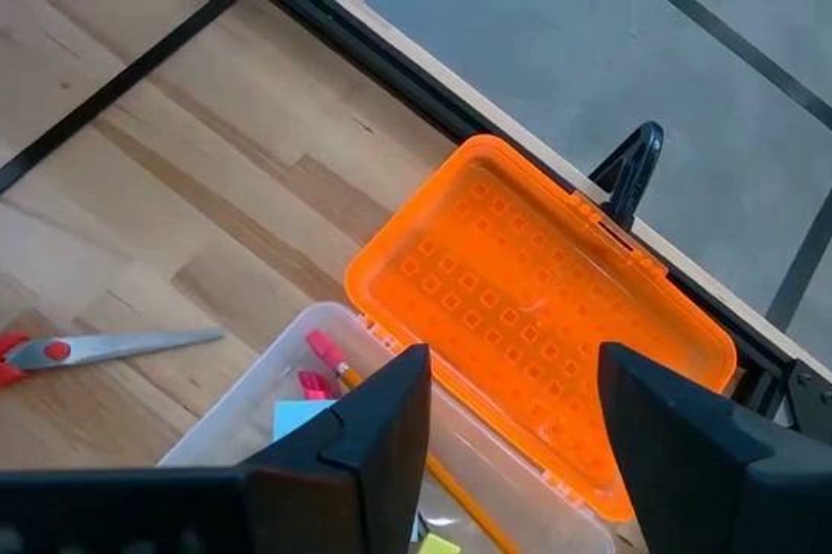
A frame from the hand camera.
Question: To have a horizontal scan of the image reach the pencil near x=469, y=496 only after the pink pen near x=325, y=362, should it begin at the left or right edge?
Answer: Left

Question: Reading the scene right to left like a line of text, which comes first, the pencil near x=469, y=496 or the pink pen near x=325, y=362?
Answer: The pencil

